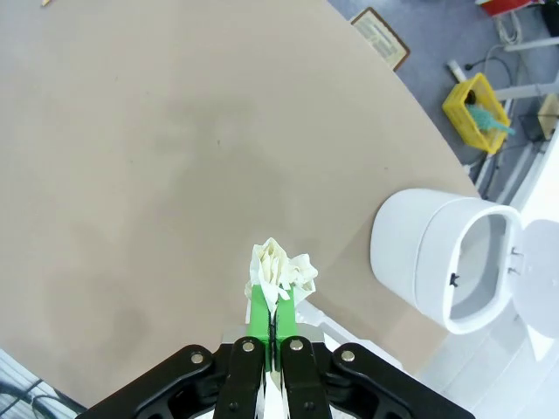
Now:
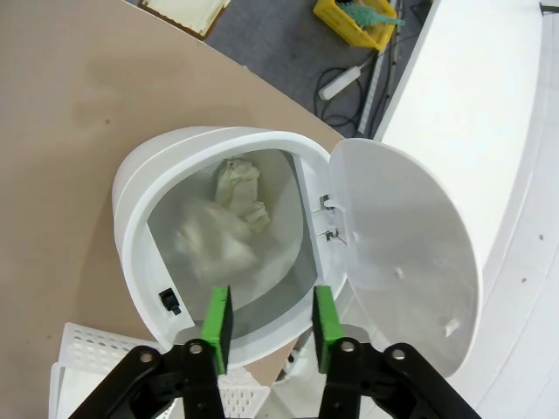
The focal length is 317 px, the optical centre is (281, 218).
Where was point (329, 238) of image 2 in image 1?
[509, 271]
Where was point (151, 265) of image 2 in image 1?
[454, 256]
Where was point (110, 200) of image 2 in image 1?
[370, 219]
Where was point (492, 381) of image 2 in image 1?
out of view
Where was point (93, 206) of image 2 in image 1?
[359, 219]
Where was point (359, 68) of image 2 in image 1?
[469, 167]
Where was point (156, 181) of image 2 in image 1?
[475, 214]
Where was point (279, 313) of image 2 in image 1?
[472, 312]
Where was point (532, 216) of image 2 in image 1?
out of view
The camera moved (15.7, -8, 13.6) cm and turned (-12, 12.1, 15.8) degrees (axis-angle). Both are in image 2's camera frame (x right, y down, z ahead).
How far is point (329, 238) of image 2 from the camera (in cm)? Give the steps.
In image 1: (509, 271)
Lens distortion: too large to triangulate
Depth by eye ~ 19.6 cm
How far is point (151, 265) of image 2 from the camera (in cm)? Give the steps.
In image 1: (454, 256)
Lens distortion: too large to triangulate
Depth by eye ~ 14.2 cm
